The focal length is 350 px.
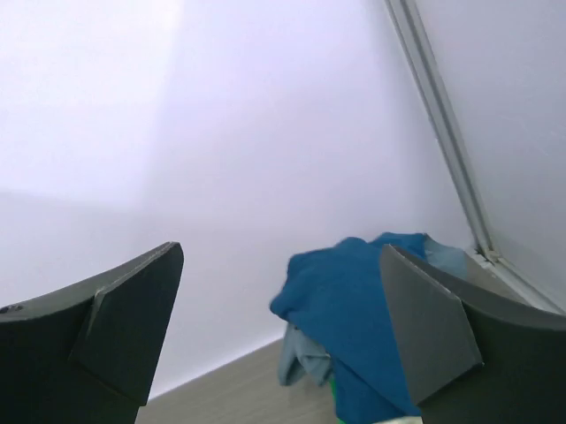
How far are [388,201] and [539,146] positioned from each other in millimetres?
284

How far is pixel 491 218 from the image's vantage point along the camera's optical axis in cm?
60.5

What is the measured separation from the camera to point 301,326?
0.407 meters

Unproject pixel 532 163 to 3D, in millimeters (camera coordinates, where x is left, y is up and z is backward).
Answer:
(-305, 59, -420)

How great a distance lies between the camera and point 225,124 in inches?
23.01

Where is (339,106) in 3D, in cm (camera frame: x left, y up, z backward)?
(-9.2, 17.7, -58.2)

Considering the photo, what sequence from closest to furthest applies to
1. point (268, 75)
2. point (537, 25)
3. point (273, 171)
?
point (537, 25), point (268, 75), point (273, 171)

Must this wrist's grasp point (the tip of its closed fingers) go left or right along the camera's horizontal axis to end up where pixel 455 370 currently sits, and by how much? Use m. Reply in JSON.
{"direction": "right", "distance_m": 0.045}

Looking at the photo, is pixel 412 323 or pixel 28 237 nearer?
pixel 412 323

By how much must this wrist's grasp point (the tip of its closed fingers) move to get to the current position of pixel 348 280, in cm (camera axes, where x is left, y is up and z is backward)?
(-8.2, -6.7, -27.7)

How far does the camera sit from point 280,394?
597 mm

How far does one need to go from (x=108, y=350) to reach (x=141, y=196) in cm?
58.1

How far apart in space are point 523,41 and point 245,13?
370mm

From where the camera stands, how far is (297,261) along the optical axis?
1.738 ft

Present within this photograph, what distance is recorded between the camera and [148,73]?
1.788 feet

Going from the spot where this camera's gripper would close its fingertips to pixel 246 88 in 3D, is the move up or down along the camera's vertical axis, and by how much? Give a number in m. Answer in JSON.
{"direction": "up", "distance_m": 0.218}

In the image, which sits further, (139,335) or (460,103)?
(460,103)

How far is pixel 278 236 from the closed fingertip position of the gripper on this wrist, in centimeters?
52.2

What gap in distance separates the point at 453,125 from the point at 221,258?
0.477 m

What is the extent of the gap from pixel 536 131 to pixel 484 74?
0.094 meters

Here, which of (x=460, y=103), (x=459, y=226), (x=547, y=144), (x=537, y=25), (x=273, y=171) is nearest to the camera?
(x=537, y=25)

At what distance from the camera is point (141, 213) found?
2.098 feet

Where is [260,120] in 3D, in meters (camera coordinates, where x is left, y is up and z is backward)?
(0.040, 0.154, -0.585)

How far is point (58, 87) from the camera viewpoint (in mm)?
545

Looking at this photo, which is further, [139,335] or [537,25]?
[537,25]

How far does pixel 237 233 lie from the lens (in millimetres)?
665

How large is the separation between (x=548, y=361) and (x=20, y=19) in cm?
69.4
